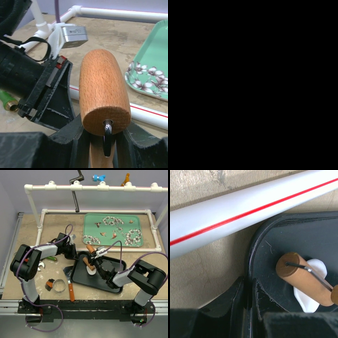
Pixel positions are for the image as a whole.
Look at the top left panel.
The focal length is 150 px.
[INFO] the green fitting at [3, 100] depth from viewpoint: 13.3 inches
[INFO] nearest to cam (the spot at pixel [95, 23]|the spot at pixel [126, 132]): the spot at pixel [126, 132]
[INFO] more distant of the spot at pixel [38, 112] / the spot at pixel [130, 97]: the spot at pixel [130, 97]
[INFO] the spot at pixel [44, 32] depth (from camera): 20.5 inches
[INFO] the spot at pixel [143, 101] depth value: 11.0 inches
